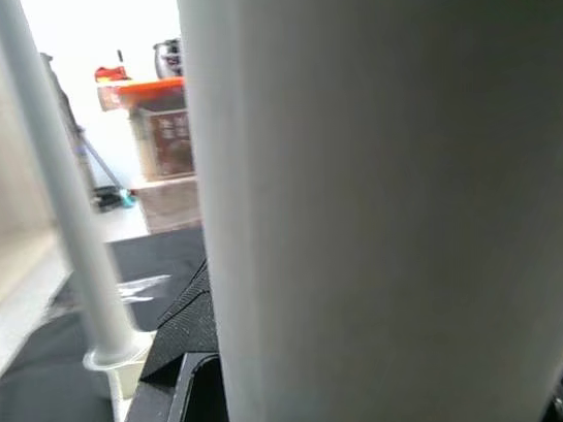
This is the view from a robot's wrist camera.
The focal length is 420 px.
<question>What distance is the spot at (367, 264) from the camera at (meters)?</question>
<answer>approx. 0.045m</answer>
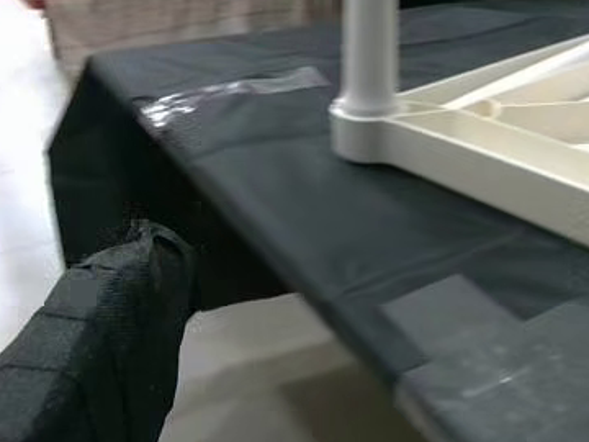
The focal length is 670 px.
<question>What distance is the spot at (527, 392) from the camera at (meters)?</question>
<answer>approx. 0.288m</answer>
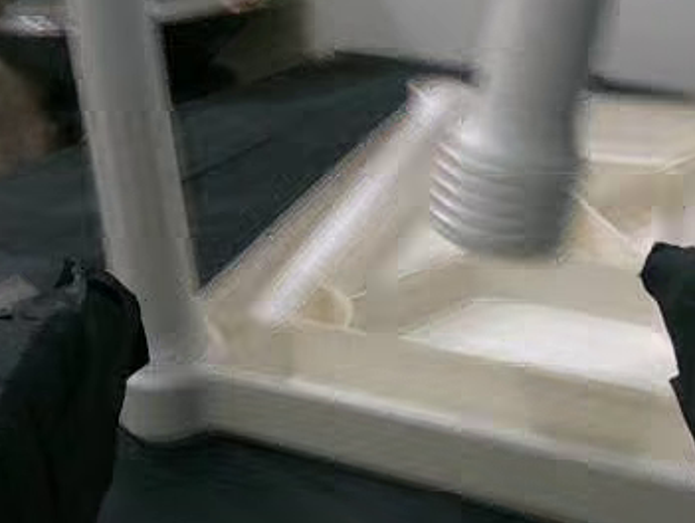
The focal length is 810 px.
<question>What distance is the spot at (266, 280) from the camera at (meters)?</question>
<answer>approx. 0.443m</answer>
